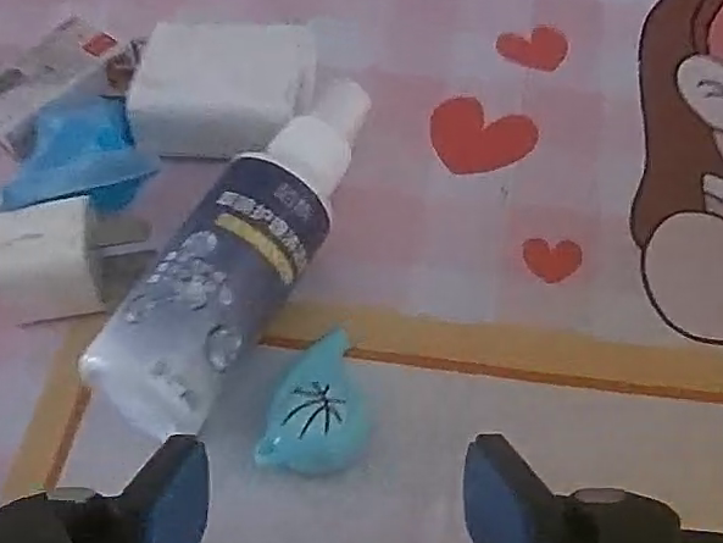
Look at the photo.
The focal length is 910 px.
Question: If I pad the canvas so the white bottle at <242, 249> ends up centred, which side needs the extra padding, right or left?
Answer: left

Question: Would pulling the white bottle at <242, 249> to the left bring it closer to the centre of the photo?
Answer: no

